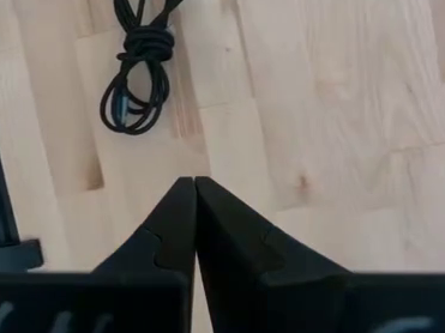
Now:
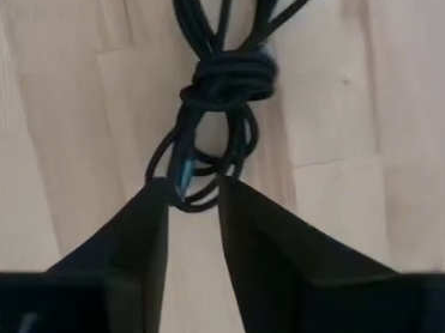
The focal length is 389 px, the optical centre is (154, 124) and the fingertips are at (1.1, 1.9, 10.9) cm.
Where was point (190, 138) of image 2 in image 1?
[123, 81]
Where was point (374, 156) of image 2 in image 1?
[251, 99]
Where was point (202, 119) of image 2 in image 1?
[131, 69]
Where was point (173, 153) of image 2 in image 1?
[114, 93]
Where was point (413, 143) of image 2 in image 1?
[275, 89]
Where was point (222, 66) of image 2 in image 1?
[139, 34]
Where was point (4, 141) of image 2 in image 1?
[16, 100]
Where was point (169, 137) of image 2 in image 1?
[112, 84]
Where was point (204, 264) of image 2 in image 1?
[145, 183]
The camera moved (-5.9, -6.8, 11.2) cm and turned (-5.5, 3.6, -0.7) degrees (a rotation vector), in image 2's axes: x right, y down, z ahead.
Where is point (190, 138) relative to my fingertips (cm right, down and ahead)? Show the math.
Match in image 1: (123, 81)
Lens distortion: small
Without the rotation = (123, 81) rotated by (5.5, -3.6, 0.7) degrees = (98, 42)
Parallax in y = 42 - 138 = -96 px
Pixels from centre = 42 - 124 = -82 px
Depth = (focal length · move down - pixels from centre · move ahead) / parallax = (389 · (-6.8) - (-82) · 11.2) / (-96) = (-2645.2 - (-918.4)) / (-96) = -1726.8 / (-96) = 18.0 cm
Right of the camera = (x - centre x) · depth / focal length = (190 - 154) · 18.0 / 389 = 1.7 cm
Down from the camera = (y - centre y) · depth / focal length = (138 - 124) · 18.0 / 389 = 0.6 cm
Offset = (right, down, depth) - fingertips = (1.7, 0.6, 18.0) - (1.1, 1.9, 10.9) = (0.6, -1.3, 7.1) cm
Would closing now pinch that exact spot? no
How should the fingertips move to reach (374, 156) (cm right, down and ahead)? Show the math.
Match in image 1: (251, 99)
Lens distortion: small
Without the rotation = (251, 99) rotated by (5.5, -3.6, 0.7) degrees = (227, 63)
Parallax in x = 227 - 374 = -147 px
Pixels from centre = 227 - 154 = 73 px
Depth = (focal length · move right - pixels from centre · move ahead) / parallax = (389 · (-5.9) - 73 · 11.2) / (-147) = (-2295.1 - 817.6) / (-147) = -3112.7 / (-147) = 21.2 cm
Right of the camera = (x - centre x) · depth / focal length = (374 - 154) · 21.2 / 389 = 12.0 cm
Down from the camera = (y - centre y) · depth / focal length = (156 - 124) · 21.2 / 389 = 1.7 cm
Offset = (right, down, depth) - fingertips = (12.0, 1.7, 21.2) - (1.1, 1.9, 10.9) = (10.9, -0.2, 10.3) cm
Would closing now pinch that exact spot? no
